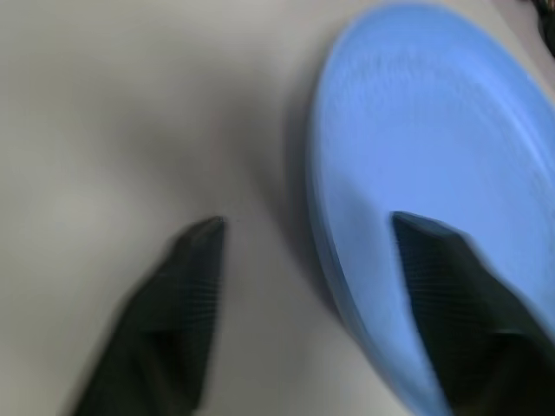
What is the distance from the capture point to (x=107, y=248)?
0.302 feet

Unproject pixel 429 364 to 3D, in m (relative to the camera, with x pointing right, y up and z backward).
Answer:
(0.036, -0.037, -0.079)

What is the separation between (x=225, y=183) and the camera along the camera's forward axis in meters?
0.11

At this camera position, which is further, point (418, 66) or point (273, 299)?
point (418, 66)

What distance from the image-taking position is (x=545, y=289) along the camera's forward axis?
0.18 metres

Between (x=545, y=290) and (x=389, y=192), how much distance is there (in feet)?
0.37

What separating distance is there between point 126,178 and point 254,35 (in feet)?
0.27

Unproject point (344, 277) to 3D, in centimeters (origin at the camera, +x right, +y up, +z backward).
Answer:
(2.4, -2.3, -11.4)

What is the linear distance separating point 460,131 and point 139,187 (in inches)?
6.90

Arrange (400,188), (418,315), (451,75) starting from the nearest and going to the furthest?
(418,315) < (400,188) < (451,75)

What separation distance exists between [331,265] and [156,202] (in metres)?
0.06

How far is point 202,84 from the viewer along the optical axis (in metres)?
0.12

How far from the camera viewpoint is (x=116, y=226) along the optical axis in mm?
95

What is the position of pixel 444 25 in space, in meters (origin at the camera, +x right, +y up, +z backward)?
(0.092, 0.098, -0.182)

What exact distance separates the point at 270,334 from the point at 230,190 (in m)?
0.05

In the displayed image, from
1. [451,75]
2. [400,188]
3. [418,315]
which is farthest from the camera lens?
[451,75]

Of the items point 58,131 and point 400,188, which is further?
point 400,188

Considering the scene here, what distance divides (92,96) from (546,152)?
0.24 meters

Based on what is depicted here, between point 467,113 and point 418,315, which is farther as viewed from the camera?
point 467,113

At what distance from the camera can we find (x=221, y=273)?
97 mm

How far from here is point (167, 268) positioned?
7.3 cm

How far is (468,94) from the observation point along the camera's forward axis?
19.9cm

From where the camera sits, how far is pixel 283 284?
110 millimetres
